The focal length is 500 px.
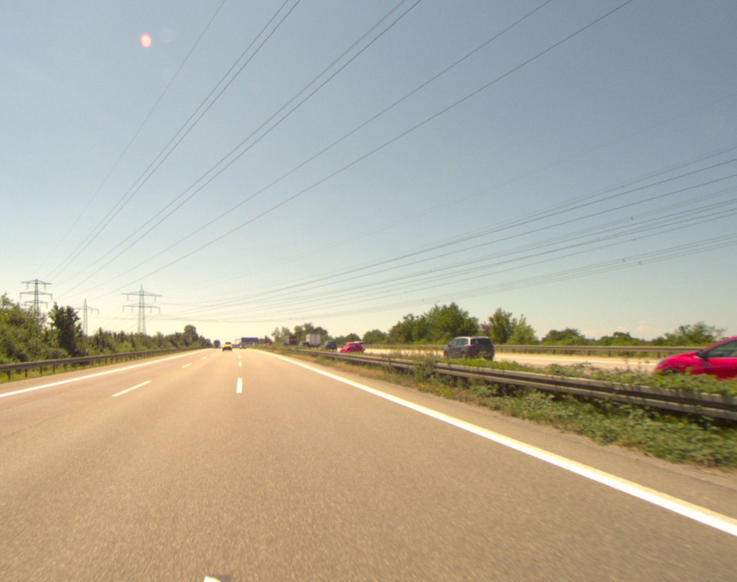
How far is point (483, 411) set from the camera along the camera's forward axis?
465 inches

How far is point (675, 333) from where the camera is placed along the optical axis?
3944 centimetres

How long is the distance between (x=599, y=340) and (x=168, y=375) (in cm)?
3501

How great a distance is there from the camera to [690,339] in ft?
124

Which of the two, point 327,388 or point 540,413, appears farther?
point 327,388

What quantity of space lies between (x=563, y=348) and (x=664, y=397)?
36.2 meters

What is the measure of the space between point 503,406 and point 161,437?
7.49 metres

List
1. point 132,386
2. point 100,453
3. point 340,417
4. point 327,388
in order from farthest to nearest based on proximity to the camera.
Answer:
1. point 132,386
2. point 327,388
3. point 340,417
4. point 100,453

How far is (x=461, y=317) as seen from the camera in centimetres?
8282

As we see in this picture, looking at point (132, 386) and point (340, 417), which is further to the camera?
point (132, 386)

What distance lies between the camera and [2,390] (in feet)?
52.1

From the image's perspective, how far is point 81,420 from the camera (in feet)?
31.3

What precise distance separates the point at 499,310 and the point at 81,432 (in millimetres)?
58097

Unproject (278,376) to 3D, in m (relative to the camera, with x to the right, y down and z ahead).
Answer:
(-4.16, 3.78, 21.81)

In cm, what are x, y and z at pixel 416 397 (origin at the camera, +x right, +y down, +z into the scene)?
(110, 291, 1415)

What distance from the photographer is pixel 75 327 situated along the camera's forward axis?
3864 cm

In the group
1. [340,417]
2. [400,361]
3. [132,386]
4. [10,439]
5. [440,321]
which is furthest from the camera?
[440,321]

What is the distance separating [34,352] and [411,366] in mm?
27168

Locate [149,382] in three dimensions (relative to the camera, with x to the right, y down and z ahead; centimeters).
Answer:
(-925, 378, 1935)

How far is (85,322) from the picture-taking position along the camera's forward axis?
40393mm

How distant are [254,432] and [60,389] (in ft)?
38.8

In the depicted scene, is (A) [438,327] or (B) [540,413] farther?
(A) [438,327]

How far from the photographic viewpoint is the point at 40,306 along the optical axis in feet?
125
